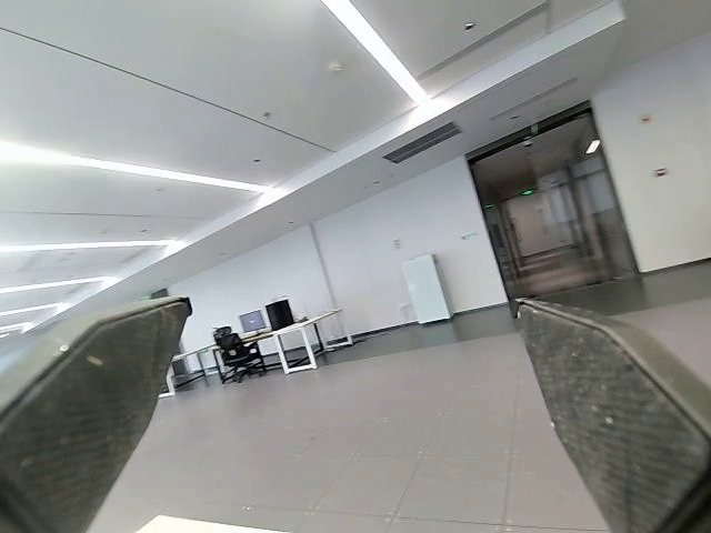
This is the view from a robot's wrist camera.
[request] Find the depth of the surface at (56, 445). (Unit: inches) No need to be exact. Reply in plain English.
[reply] Along the camera's viewing axis, the surface at (56, 445) is 2 inches out.
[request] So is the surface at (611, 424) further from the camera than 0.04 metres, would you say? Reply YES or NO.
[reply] YES.
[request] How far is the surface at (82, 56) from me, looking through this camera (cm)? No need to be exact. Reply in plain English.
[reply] The distance between the lens and the surface at (82, 56) is 178 centimetres.
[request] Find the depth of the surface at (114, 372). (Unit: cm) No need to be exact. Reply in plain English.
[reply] From the viewpoint of this photo, the surface at (114, 372) is 7 centimetres away.
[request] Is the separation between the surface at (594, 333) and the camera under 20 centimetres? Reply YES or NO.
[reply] YES.
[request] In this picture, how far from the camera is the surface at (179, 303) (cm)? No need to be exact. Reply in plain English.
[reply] Looking through the camera, the surface at (179, 303) is about 9 centimetres away.
